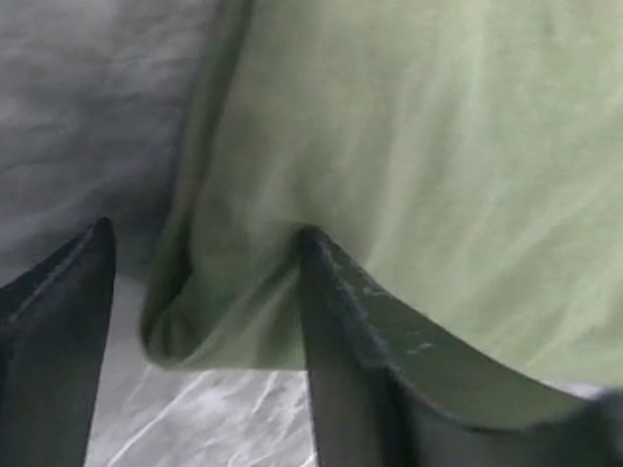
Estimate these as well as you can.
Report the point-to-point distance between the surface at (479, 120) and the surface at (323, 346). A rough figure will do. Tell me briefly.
The distance from the surface at (479, 120) to the surface at (323, 346) is 9 cm.
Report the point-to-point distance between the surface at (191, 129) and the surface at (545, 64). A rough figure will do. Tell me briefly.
The distance from the surface at (191, 129) to the surface at (545, 64) is 10 cm.
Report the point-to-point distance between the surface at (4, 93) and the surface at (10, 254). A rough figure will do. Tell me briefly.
The distance from the surface at (4, 93) to the surface at (10, 254) is 3 cm.
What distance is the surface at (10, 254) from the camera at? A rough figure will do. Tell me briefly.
The depth of the surface at (10, 254) is 14 cm.
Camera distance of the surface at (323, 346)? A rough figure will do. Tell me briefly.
The surface at (323, 346) has a depth from the camera of 11 cm.
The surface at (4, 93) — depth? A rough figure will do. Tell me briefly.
The range from the camera to the surface at (4, 93) is 12 cm.
